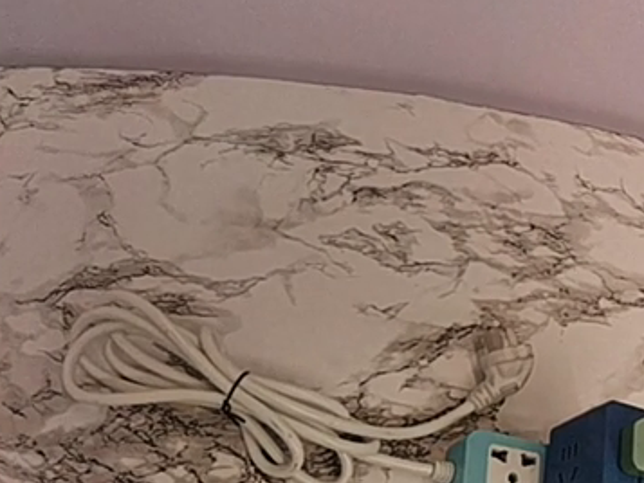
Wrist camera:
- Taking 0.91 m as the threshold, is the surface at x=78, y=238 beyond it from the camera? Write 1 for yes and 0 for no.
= 0
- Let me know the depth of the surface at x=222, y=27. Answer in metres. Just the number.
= 0.468
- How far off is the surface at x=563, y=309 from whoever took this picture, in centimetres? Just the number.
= 42.9
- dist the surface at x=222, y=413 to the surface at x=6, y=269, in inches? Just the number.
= 6.6
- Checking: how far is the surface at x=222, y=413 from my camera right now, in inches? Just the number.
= 13.2
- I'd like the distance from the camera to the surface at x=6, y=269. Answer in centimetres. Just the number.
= 35.8
